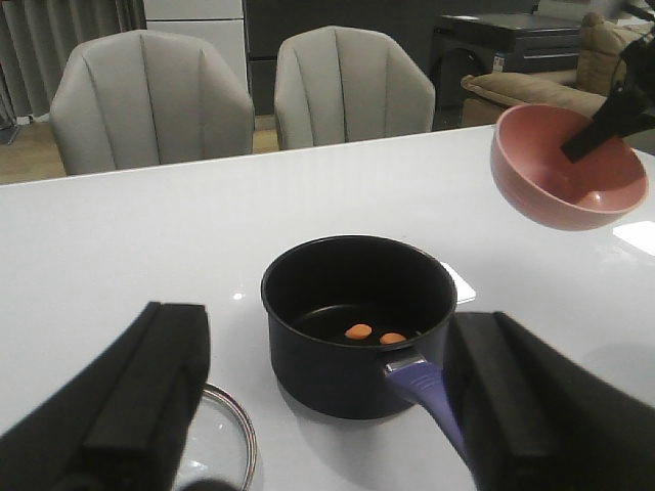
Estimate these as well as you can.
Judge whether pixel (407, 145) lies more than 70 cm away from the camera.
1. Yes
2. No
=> 1
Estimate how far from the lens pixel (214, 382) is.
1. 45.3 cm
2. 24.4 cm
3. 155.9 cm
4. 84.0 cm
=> 1
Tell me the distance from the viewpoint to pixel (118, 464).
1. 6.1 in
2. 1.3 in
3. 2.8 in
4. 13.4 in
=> 3
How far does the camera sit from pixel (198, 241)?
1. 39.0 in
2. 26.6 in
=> 2
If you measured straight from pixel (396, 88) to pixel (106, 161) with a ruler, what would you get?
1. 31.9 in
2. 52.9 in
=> 1
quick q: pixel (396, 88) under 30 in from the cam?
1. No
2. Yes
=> 1
